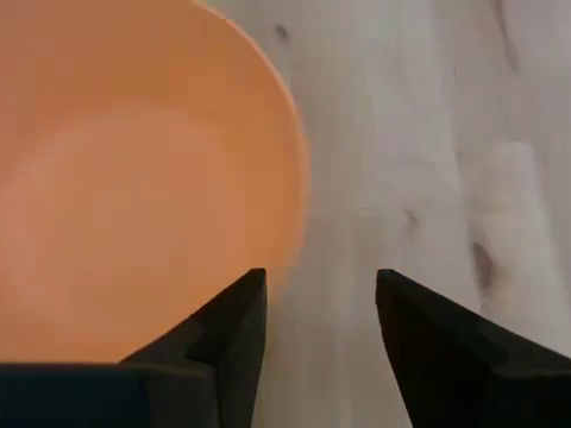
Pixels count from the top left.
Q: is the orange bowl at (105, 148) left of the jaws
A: yes
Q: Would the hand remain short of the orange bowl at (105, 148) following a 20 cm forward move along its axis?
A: no
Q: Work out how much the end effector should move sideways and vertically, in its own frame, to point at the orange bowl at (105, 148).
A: 10.4 cm left, 2.0 cm up
